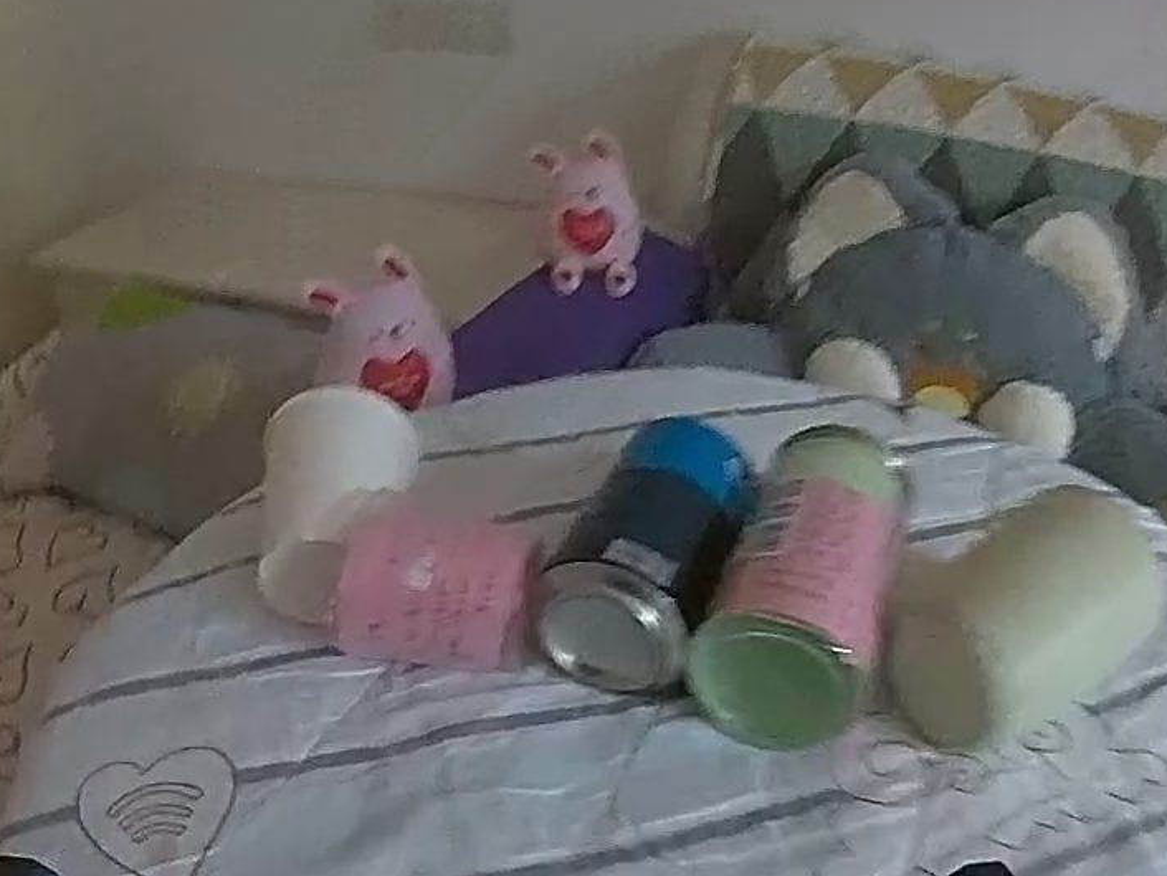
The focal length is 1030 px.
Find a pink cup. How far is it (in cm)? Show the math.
Position in the image: (425, 587)
Endpoints: (341, 573), (527, 600)
Size in the image = √((527 - 341)² + (600 - 573)²) = 188 px
Physical size ≈ 7.0 cm
Depth = focal length · physical size / size in the image = 1030 · 7.0 / 188 = 38.4 cm
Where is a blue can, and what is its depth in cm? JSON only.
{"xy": [627, 587], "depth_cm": 36.1}
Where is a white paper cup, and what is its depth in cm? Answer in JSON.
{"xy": [342, 445], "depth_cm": 42.8}
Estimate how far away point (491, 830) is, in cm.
34.4
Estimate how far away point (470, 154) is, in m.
1.487
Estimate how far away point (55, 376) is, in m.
1.311
